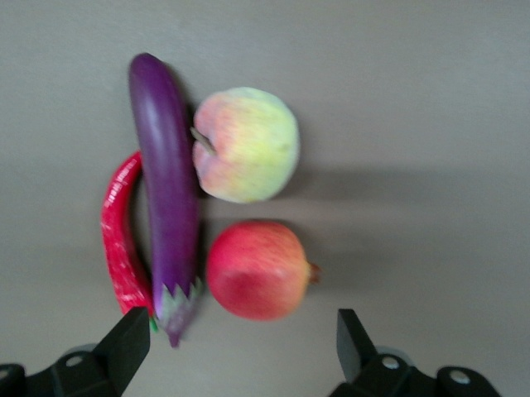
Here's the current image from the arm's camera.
| TCP lateral offset to the red fruit at (258, 269) | Right by 0.006 meters. |
| fingertip distance (the eggplant at (166, 190)) | 0.117 meters. |
| end effector to the red fruit at (258, 269) axial | 0.057 meters. |
| the red fruit at (258, 269) vertical alignment error from the gripper's centerline, hand camera | Up by 0.006 meters. |
